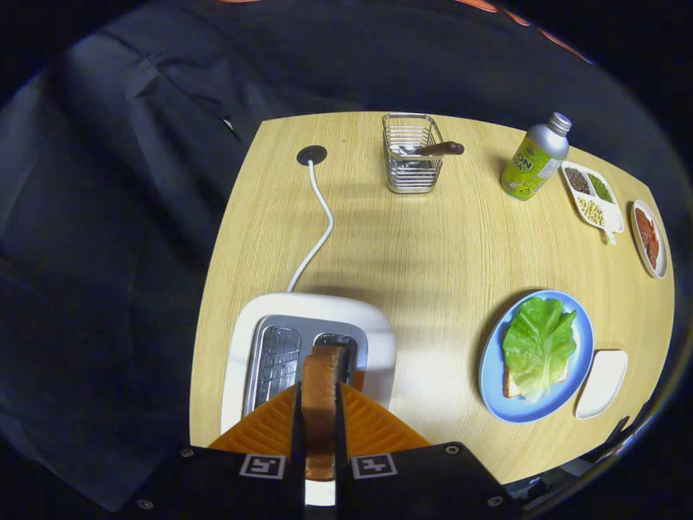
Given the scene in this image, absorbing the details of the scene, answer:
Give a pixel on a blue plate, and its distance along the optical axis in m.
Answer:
(491, 380), 0.267 m

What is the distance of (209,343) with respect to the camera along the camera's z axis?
1.140 ft

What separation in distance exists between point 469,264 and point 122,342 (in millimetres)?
702

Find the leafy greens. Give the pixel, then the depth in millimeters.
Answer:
(539, 344), 256 millimeters

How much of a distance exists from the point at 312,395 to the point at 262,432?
3.1 centimetres

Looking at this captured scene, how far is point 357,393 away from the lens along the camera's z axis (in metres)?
0.122

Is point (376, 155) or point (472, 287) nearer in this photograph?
point (472, 287)

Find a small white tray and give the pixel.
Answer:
[602, 383]

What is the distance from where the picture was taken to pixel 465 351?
0.299m

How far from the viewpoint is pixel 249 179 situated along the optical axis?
1.490ft

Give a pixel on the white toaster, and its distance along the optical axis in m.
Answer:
[282, 319], 0.188 m

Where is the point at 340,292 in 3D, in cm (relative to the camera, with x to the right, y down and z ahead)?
(-0.8, 4.9, 35.3)

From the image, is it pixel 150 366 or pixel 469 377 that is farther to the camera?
pixel 150 366

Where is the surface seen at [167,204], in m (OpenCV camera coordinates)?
(-0.488, -0.189, 0.592)

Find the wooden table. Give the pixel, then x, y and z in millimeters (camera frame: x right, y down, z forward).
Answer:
(425, 247), at (111, -22, 356)

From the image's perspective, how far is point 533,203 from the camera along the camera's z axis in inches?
13.89

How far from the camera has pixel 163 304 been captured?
1.795ft

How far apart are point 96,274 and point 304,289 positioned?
0.463m

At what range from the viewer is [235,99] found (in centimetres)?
56.3

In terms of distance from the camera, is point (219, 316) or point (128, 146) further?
point (128, 146)

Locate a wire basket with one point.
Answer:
[408, 160]

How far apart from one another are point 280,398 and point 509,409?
0.326m

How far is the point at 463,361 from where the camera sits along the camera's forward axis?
0.967ft
